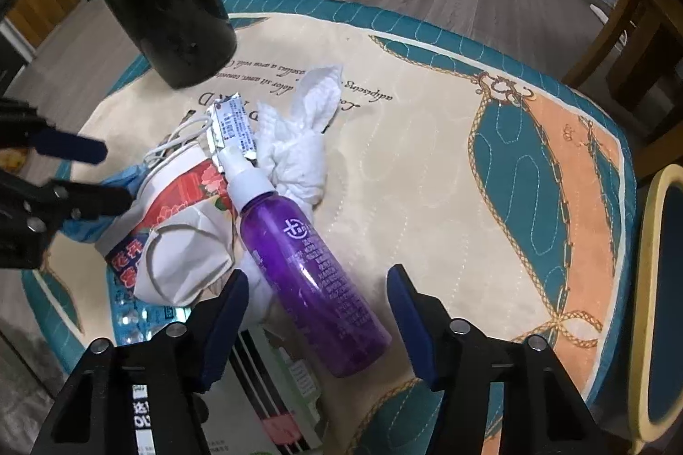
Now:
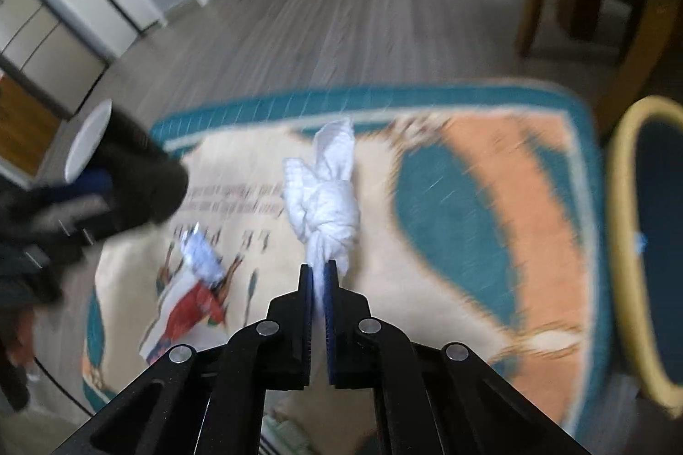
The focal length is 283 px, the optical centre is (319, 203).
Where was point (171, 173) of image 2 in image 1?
[222, 35]
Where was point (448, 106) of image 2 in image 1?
[532, 84]
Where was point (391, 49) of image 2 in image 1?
[449, 29]
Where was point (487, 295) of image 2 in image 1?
[541, 262]
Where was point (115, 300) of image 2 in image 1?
hidden
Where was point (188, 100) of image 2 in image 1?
hidden
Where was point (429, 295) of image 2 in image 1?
[493, 244]
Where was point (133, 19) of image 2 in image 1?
out of view
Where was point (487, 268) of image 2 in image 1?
[546, 236]
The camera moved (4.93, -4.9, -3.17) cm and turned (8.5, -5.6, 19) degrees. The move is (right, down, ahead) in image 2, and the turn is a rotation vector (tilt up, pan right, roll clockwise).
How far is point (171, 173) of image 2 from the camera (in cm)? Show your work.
In image 1: (222, 35)
Lens distortion: too large to triangulate
Depth by eye ≈ 24.8 cm
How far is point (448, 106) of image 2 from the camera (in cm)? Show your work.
In image 1: (532, 84)
Lens distortion: too large to triangulate
Depth by eye ≈ 19.5 cm
